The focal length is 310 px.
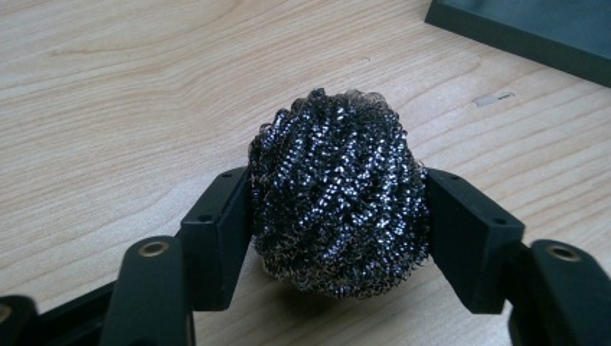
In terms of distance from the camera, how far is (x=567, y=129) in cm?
14.2

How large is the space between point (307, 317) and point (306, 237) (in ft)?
0.17

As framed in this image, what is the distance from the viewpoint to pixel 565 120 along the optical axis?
5.67 inches

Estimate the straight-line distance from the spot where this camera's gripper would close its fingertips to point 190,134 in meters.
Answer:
0.07

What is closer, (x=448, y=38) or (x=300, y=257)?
(x=300, y=257)

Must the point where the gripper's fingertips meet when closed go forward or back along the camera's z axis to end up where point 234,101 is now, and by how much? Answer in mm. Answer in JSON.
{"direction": "forward", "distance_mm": 32}

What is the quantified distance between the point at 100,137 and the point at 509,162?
0.18m

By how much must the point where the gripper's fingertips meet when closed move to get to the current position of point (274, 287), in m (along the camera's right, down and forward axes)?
(-0.021, 0.034, 0.001)

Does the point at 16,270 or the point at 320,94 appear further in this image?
the point at 16,270

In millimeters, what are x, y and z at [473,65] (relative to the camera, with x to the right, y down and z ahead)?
(84, -54, 156)

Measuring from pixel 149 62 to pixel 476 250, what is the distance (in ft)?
0.53

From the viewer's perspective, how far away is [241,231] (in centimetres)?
8.4

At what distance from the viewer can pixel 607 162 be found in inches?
5.34

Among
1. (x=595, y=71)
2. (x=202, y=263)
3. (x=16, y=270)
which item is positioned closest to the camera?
(x=202, y=263)

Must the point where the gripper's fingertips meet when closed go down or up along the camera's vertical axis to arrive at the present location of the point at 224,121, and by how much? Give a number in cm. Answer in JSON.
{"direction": "up", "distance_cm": 3.1}

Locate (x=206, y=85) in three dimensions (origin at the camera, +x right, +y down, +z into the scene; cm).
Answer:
(-4.7, -4.2, 14.9)

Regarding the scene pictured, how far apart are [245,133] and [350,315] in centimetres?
8.5

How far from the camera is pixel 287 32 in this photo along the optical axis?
0.536ft

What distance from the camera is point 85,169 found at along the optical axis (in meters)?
0.13

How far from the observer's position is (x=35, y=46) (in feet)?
0.51

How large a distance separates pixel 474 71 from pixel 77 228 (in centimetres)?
19.1

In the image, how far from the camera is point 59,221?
0.12 metres

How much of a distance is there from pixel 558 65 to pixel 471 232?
13.7 cm

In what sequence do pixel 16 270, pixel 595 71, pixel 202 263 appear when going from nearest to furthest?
pixel 202 263 < pixel 16 270 < pixel 595 71

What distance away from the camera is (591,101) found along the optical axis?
148 mm

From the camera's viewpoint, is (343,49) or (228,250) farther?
(343,49)

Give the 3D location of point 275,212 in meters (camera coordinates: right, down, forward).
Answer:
(-0.007, 0.010, 0.078)
